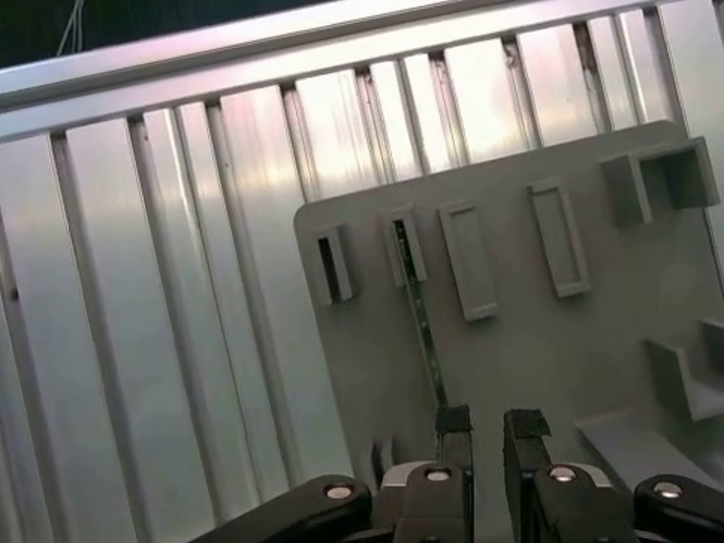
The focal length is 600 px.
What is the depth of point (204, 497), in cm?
29.7
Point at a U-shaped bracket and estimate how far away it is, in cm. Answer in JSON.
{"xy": [705, 365], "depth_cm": 30.5}
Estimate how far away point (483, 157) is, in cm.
31.1
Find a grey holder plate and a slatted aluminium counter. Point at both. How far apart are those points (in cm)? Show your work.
Grey holder plate: pixel (570, 213), depth ≈ 29.6 cm
Slatted aluminium counter: pixel (151, 289), depth ≈ 30.1 cm
Gap in the image plane ≈ 21.6 cm
Depth gap = 30.1 - 29.6 = 0.5 cm
Straight-line distance = sqrt(gap in the image plane^2 + depth gap^2) = sqrt(21.6^2 + 0.5^2) = 21.6 cm
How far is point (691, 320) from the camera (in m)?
0.308
